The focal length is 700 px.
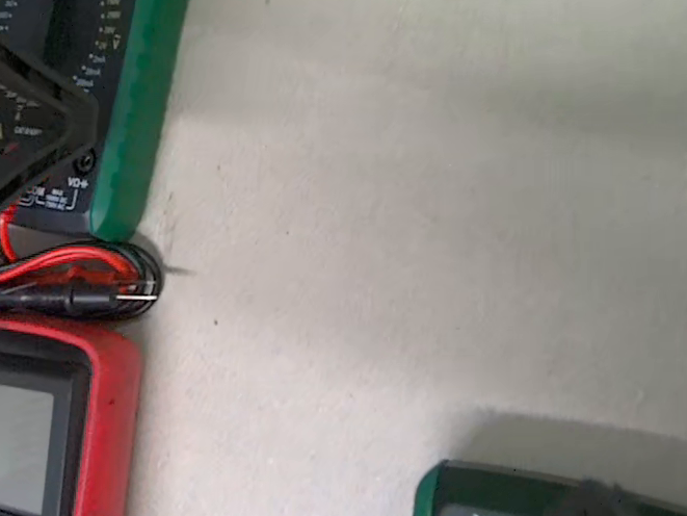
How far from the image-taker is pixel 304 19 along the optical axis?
235 millimetres

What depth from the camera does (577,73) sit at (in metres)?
0.204

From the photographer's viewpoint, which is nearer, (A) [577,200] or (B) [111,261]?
(A) [577,200]

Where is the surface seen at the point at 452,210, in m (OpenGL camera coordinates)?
(0.030, 0.014, -0.212)

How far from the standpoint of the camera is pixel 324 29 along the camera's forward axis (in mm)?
232

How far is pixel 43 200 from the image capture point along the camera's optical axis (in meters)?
0.232

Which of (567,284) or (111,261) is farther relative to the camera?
(111,261)

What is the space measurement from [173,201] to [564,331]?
13.1 centimetres

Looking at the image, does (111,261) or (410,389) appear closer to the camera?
(410,389)

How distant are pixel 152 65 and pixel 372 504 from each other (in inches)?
5.84

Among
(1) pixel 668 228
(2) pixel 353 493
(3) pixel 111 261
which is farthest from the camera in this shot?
(3) pixel 111 261

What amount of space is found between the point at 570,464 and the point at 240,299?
102 millimetres

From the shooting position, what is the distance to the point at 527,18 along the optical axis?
0.688 feet

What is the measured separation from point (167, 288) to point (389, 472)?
91 millimetres

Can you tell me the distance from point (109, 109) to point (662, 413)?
17.9 cm

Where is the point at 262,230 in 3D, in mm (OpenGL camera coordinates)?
(-28, 9, -232)

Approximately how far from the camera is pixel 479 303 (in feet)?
0.680

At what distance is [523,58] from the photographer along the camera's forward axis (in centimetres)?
20.9

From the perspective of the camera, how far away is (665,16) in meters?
0.198

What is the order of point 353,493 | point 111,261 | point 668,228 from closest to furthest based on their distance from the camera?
point 668,228
point 353,493
point 111,261

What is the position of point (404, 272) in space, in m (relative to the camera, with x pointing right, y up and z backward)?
(0.016, -0.002, -0.215)

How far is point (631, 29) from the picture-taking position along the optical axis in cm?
20.1
